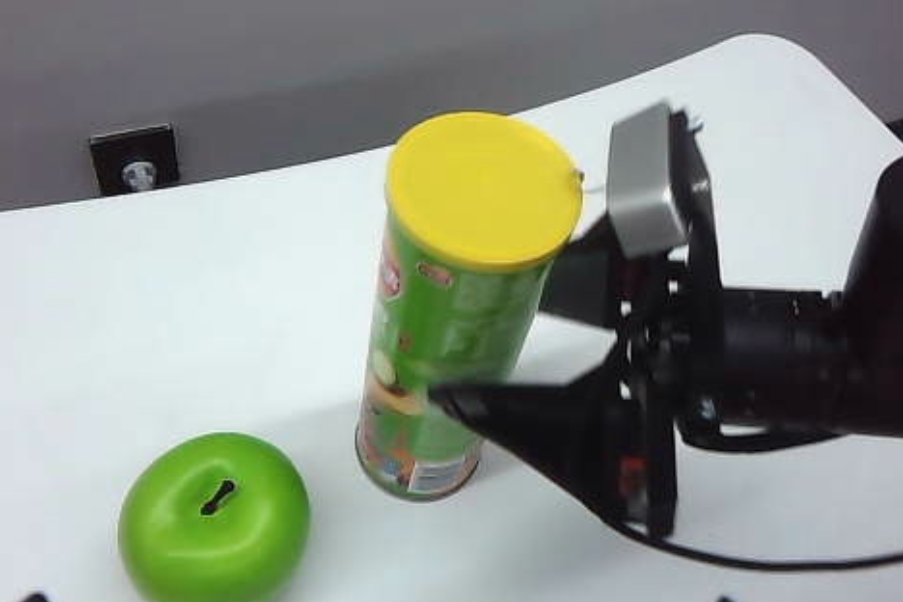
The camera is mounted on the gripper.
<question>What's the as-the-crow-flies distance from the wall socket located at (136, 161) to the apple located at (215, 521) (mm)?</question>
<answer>~729 millimetres.</answer>
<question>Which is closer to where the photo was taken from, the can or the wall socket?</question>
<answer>The can.</answer>
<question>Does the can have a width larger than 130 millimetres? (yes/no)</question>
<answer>No.</answer>
